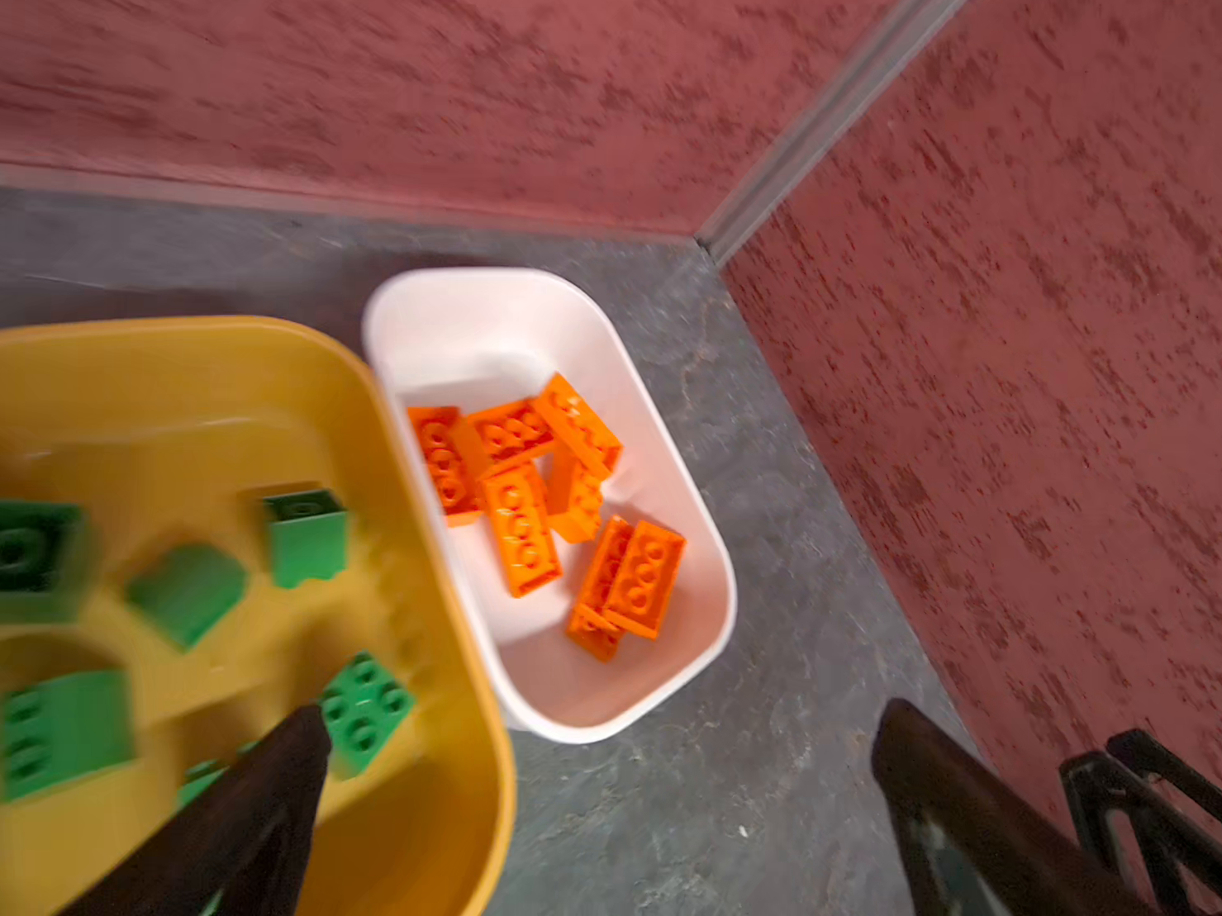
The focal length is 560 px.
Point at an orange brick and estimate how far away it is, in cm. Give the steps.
Position in the image: (582, 432)
Edges: (544, 390), (614, 468)
Size in the image = √((614 - 544)² + (468 - 390)²) = 105 px
Actual size ≈ 6.6 cm
Depth = focal length × actual size / size in the image = 560 × 6.6 / 105 = 35.2 cm
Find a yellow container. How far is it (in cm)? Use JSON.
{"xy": [152, 422], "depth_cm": 25.9}
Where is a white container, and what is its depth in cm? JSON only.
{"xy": [471, 335], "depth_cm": 37.3}
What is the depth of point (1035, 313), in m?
0.469
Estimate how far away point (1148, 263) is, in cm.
41.4
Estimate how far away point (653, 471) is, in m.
0.362
